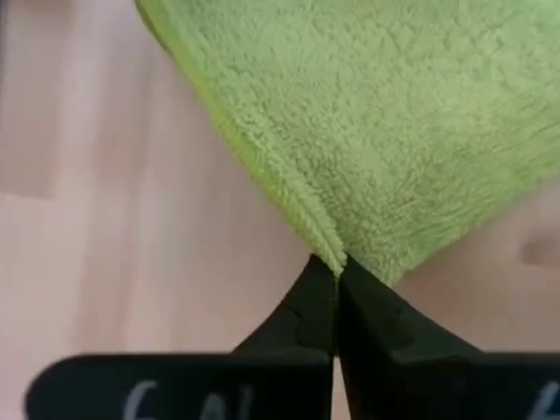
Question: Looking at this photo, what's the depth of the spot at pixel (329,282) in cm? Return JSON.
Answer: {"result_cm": 9}

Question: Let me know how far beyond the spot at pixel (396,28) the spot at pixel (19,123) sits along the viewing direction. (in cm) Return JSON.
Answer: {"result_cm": 4}

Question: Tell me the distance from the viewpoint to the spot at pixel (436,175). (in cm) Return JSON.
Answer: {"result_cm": 12}

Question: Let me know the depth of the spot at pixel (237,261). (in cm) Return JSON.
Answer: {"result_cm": 14}

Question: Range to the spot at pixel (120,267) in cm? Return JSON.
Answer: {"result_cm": 15}

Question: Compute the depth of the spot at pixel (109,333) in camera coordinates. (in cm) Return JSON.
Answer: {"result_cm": 16}

